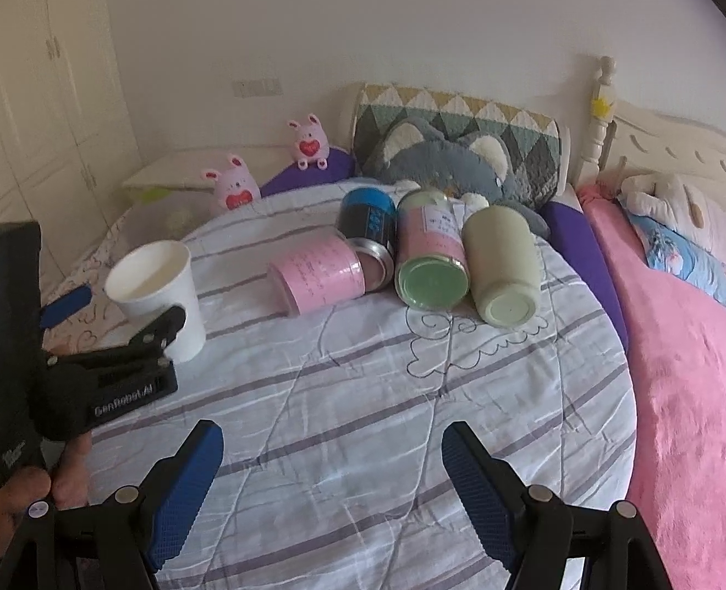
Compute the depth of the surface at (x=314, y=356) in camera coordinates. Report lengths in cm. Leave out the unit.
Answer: 27.1
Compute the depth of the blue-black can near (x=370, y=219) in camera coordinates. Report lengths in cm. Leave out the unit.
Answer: 32.1
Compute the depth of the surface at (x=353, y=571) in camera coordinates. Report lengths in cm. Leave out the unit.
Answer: 14.9
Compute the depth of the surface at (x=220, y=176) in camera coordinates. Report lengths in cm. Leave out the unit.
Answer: 63.6
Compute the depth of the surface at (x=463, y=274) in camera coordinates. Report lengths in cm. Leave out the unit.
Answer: 28.3
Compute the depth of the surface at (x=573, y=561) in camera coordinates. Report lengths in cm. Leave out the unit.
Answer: 14.2
